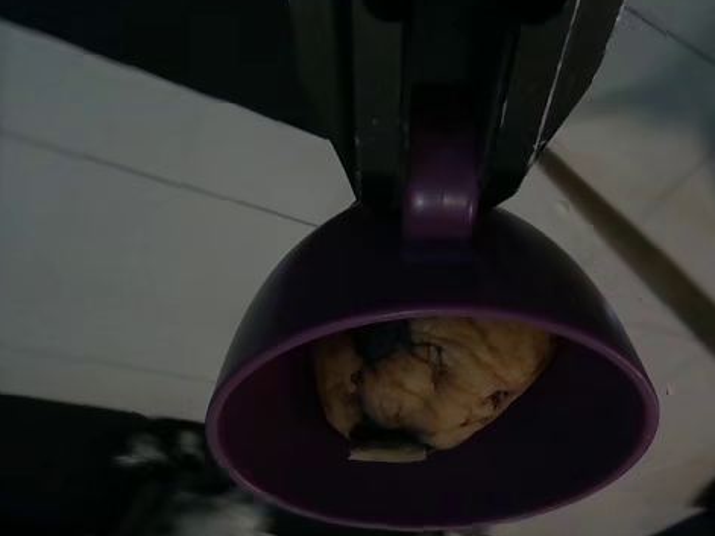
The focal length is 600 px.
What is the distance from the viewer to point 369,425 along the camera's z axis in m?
0.141

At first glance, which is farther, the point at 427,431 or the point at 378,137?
the point at 427,431

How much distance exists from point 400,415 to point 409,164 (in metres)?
0.077

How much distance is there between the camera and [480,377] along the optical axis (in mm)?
131

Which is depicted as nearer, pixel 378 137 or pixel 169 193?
pixel 378 137

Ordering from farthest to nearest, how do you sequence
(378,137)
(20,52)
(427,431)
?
1. (20,52)
2. (427,431)
3. (378,137)

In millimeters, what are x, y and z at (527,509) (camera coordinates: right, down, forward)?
(41, 58, 140)

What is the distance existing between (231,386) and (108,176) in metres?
0.938

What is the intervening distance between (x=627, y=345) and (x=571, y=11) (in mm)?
57

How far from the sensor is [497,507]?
0.146m

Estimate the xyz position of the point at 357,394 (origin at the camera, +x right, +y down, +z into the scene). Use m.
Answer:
(0.000, 0.029, 0.139)

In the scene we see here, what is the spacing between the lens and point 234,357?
0.103 m

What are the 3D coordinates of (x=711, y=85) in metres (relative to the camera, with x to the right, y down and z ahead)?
(0.586, -0.302, 0.975)

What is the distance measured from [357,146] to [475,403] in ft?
0.265

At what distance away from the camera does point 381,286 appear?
0.277ft

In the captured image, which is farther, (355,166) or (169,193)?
(169,193)

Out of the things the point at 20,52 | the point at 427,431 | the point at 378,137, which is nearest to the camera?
the point at 378,137

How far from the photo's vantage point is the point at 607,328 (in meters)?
0.093

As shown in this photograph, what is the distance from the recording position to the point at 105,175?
0.945 metres

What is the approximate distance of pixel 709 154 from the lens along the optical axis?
1112 mm

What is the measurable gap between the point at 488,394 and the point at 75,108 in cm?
88.9

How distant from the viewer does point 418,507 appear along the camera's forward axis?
0.151m

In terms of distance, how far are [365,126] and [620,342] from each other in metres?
0.055
